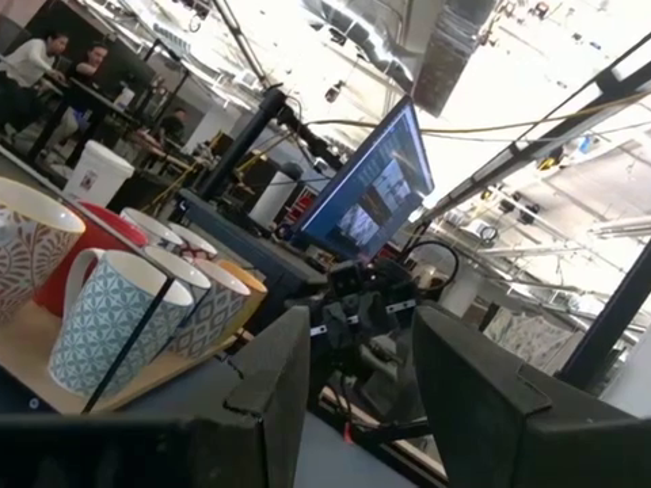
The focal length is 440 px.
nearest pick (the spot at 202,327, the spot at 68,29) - the spot at 202,327
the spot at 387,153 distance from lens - 1.22 meters
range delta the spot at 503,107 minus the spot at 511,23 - 0.71 meters
